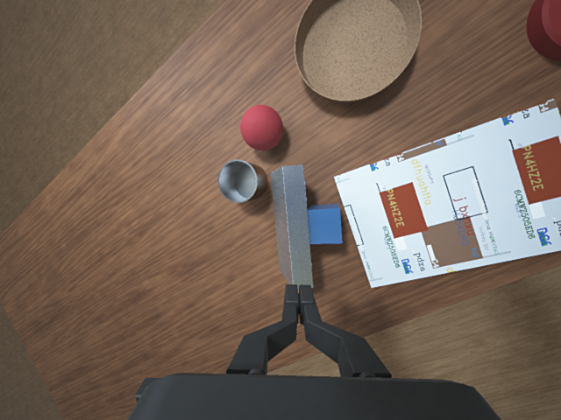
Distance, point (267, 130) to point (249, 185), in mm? 92 mm.
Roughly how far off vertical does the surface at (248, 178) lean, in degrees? 90°.
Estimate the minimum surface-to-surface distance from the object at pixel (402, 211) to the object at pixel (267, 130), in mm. 87 mm.
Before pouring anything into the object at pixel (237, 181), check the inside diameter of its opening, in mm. 53 mm.
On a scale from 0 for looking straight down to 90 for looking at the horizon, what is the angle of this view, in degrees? 16°.
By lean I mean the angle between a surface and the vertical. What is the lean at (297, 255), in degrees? 62°.
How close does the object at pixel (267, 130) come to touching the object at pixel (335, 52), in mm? 49 mm.
